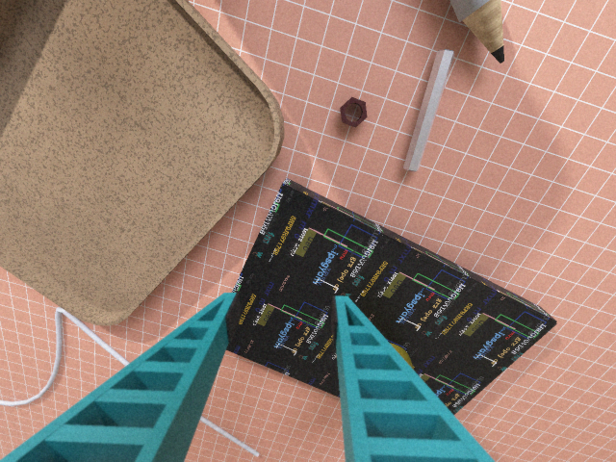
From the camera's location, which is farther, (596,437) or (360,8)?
(596,437)

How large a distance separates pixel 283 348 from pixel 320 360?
28mm

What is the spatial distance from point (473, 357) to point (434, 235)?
0.090m

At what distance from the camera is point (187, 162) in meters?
0.161

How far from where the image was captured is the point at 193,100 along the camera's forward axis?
0.485 ft

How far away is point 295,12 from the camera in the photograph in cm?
13.2

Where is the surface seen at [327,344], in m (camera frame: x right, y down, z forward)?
(0.014, 0.078, 0.189)

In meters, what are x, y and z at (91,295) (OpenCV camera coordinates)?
(-0.162, 0.049, 0.204)

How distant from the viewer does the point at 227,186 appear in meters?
0.165

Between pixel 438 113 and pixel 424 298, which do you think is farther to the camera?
pixel 424 298

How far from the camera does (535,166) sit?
151 millimetres

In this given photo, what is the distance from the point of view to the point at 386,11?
0.130 m

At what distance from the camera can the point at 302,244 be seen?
0.162m

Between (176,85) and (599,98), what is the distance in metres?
0.217

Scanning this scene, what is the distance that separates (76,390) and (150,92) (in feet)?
0.908

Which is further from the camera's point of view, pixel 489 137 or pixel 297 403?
pixel 297 403

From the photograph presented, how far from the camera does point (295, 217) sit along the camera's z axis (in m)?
0.155
